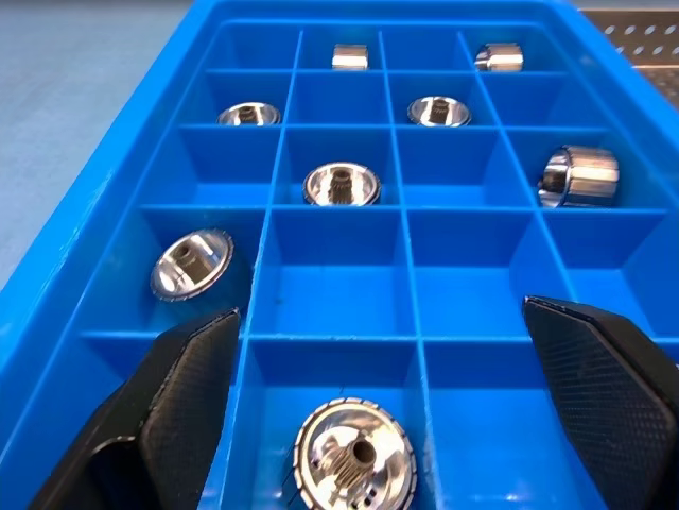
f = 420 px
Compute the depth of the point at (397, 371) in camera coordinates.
About 14.7 centimeters
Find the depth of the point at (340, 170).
About 20.6 centimeters
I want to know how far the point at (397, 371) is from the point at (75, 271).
About 10.8 centimeters
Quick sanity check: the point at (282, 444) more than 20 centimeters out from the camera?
No
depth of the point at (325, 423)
About 13.0 centimeters
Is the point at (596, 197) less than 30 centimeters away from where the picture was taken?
Yes
